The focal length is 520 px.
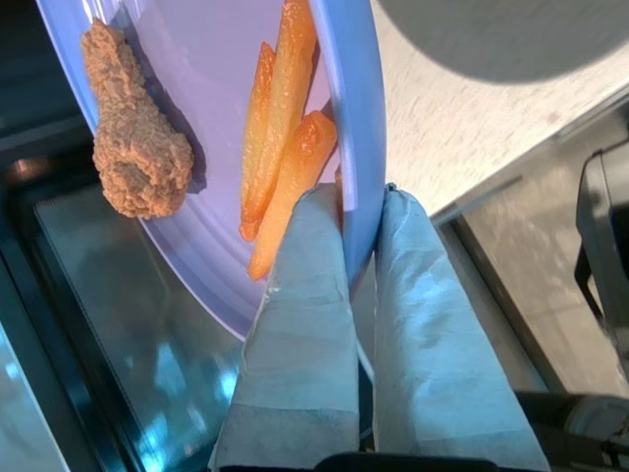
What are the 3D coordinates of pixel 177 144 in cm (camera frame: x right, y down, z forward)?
(-5.3, -3.5, 20.1)

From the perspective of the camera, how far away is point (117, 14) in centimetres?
21.1

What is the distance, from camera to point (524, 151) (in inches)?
10.75

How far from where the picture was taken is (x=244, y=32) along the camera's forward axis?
163 mm

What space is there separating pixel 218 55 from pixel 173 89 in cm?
3.6

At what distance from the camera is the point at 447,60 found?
0.288 meters

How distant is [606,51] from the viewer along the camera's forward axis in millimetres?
218

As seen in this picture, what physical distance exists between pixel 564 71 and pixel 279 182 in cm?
16.6

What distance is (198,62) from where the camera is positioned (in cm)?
18.9

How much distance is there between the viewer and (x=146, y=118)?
205 mm

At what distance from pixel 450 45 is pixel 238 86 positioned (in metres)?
0.153

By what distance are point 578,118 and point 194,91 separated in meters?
0.173

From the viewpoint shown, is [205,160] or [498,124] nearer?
[205,160]

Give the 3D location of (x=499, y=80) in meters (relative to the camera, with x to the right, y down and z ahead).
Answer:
(0.094, -0.079, 0.267)

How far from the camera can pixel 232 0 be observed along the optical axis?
16.2cm

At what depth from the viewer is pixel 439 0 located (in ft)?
0.901

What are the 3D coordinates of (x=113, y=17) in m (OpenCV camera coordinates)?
(-0.083, -0.090, 0.212)

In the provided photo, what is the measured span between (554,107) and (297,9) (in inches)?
6.76

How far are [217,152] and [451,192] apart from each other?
0.179 metres

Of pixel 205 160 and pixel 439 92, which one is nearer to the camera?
pixel 205 160
